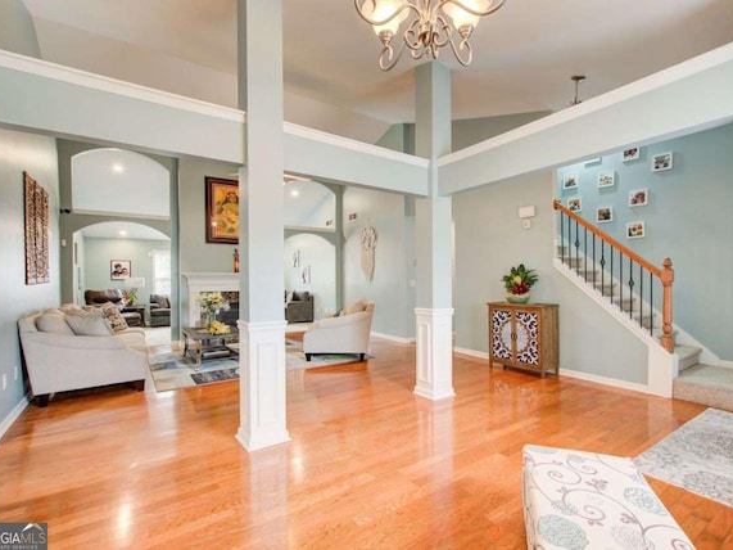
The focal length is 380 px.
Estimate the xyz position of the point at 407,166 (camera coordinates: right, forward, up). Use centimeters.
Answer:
(42, 382, 109)

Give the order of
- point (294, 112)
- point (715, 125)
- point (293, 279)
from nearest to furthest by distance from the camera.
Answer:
point (715, 125), point (294, 112), point (293, 279)

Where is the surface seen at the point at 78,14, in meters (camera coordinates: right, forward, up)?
(-2.46, 3.33, 2.23)

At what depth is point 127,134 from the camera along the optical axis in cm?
251

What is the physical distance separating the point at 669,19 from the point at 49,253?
7.71 m

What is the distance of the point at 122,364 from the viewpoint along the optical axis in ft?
13.9

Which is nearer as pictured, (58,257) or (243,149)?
(243,149)

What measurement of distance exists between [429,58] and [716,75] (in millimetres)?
2423

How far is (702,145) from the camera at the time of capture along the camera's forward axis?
443cm

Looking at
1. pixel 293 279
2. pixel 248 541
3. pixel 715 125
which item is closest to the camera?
pixel 248 541

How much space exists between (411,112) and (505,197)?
1.83 metres

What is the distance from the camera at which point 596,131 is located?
2661 millimetres

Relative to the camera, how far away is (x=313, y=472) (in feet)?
8.22

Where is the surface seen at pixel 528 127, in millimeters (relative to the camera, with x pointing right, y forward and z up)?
(1320, 3064, 1197)

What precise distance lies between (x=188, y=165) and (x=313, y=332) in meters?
4.49

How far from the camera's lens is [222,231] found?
311 inches

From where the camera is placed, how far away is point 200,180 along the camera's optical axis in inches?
302

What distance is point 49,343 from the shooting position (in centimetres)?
391

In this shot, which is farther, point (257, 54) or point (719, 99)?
point (257, 54)

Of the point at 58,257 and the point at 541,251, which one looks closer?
the point at 541,251

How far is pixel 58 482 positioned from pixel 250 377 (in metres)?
1.27

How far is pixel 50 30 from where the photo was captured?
12.6ft

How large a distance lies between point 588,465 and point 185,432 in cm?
292
